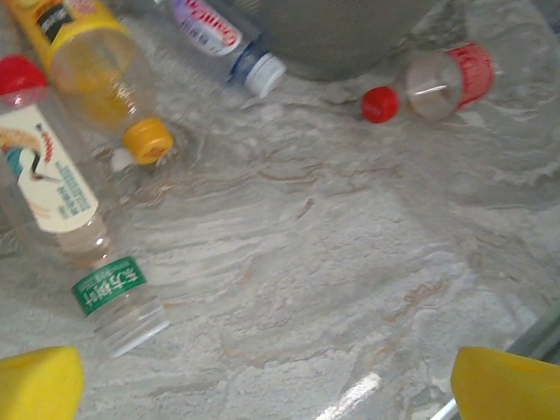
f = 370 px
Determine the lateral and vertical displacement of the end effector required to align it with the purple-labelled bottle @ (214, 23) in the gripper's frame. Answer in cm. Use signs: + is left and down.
(3.9, -9.1)
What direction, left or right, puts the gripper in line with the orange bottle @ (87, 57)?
left
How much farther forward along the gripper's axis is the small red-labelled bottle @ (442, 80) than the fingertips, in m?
0.290
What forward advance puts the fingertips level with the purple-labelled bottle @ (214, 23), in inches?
9.6
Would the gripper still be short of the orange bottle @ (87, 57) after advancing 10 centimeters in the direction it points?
yes
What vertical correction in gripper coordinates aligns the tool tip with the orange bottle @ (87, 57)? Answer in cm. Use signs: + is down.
-6.9
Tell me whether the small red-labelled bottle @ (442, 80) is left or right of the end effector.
right
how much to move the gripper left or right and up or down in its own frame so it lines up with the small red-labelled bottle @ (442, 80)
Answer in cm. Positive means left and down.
(-15.8, -4.9)
